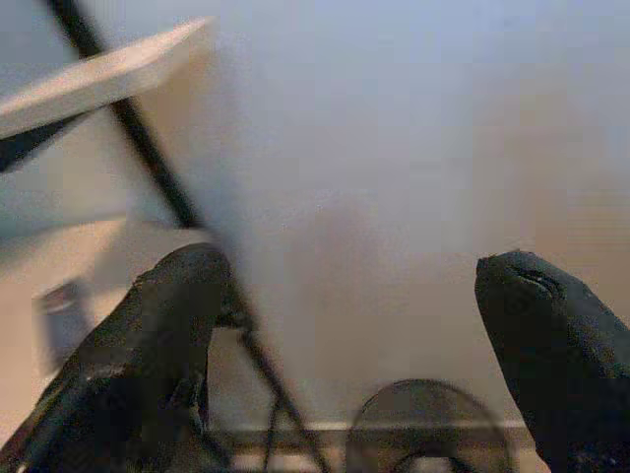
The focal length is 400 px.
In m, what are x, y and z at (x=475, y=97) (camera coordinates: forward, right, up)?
(0.407, 0.156, 0.141)

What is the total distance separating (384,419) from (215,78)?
735 mm

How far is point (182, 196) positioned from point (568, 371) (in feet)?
1.666

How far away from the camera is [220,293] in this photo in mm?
95

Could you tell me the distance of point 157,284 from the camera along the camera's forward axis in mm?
75

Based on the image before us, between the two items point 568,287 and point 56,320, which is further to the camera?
point 56,320

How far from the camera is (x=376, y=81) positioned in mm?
411

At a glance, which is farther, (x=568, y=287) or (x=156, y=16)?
(x=156, y=16)

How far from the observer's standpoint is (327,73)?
412 mm

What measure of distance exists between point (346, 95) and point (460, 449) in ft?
2.470

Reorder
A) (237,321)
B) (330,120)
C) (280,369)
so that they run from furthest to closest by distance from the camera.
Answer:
(280,369) → (237,321) → (330,120)

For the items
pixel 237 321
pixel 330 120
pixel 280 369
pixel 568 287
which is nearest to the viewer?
pixel 568 287

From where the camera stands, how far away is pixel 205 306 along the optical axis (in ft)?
0.274

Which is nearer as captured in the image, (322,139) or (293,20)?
(293,20)

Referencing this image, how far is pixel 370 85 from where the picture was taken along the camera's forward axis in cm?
41.5

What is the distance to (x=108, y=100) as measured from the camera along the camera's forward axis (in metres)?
0.250

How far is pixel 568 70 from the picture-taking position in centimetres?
37.8

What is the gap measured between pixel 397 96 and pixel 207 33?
7.76 inches

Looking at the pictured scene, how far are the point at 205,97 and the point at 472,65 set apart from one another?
0.274 meters

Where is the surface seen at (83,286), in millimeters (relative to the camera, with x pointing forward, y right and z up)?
(417, -242, -49)

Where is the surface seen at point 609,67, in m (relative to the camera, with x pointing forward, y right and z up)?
(0.372, 0.263, 0.155)

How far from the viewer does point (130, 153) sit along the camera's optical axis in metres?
0.492

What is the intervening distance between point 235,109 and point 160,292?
40.8 centimetres
